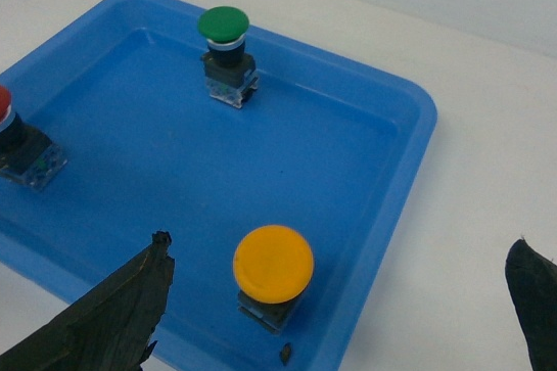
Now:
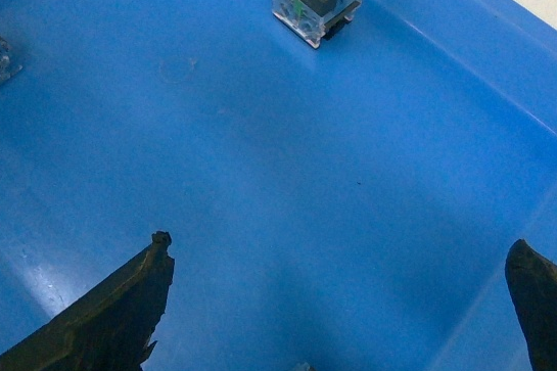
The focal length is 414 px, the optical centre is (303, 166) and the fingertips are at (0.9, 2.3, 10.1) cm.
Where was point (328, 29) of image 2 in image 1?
[244, 95]
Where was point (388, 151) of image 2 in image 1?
[296, 151]
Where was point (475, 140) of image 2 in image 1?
[345, 133]
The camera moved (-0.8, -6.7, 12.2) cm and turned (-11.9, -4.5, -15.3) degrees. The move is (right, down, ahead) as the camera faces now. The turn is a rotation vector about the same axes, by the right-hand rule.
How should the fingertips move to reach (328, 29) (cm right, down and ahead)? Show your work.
Match in image 1: (244, 95)
Lens distortion: small
Corrected for the turn = (244, 95) rotated by (11.9, 4.5, 15.3) degrees = (308, -6)
Parallax in y = -6 − 29 = -35 px
Pixels from centre = -6 − 166 = -172 px
Depth = (focal length × move down − pixels from centre × move ahead) ÷ parallax = (414 × (-6.7) − (-172) × 12.2) ÷ (-35) = (-2773.8 − (-2098.4)) ÷ (-35) = -675.4 ÷ (-35) = 19.3 cm
Right of the camera = (x − centre x) × depth ÷ focal length = (328 − 303) × 19.3 ÷ 414 = 1.2 cm
Down from the camera = (y − centre y) × depth ÷ focal length = (29 − 166) × 19.3 ÷ 414 = -6.4 cm
From the fingertips = (right, down, depth) − fingertips = (1.2, -6.4, 19.3) − (0.9, 2.3, 10.1) = (0.3, -8.7, 9.2) cm
If I closed now, would that point be between the fingertips? no
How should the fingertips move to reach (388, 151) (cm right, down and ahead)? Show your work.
Match in image 1: (296, 151)
Lens distortion: small
Corrected for the turn = (296, 151) rotated by (11.9, 4.5, 15.3) degrees = (345, 67)
Parallax in y = 67 − 151 = -84 px
Pixels from centre = 67 − 166 = -99 px
Depth = (focal length × move down − pixels from centre × move ahead) ÷ parallax = (414 × (-6.7) − (-99) × 12.2) ÷ (-84) = (-2773.8 − (-1207.8)) ÷ (-84) = -1566 ÷ (-84) = 18.6 cm
Right of the camera = (x − centre x) × depth ÷ focal length = (388 − 303) × 18.6 ÷ 414 = 3.8 cm
Down from the camera = (y − centre y) × depth ÷ focal length = (151 − 166) × 18.6 ÷ 414 = -0.7 cm
From the fingertips = (right, down, depth) − fingertips = (3.8, -0.7, 18.6) − (0.9, 2.3, 10.1) = (2.9, -3.0, 8.5) cm
If I closed now, would that point be between the fingertips? no
